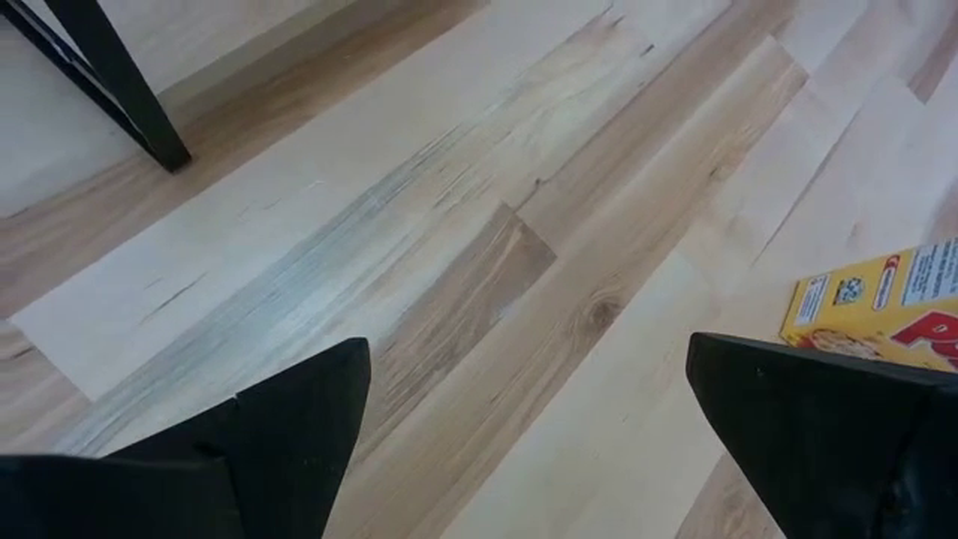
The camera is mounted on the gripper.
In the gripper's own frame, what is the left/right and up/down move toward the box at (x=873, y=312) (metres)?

It's 0.173 metres right and 0.038 metres down.

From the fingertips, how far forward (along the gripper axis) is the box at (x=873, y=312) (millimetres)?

Around 109 millimetres to go.

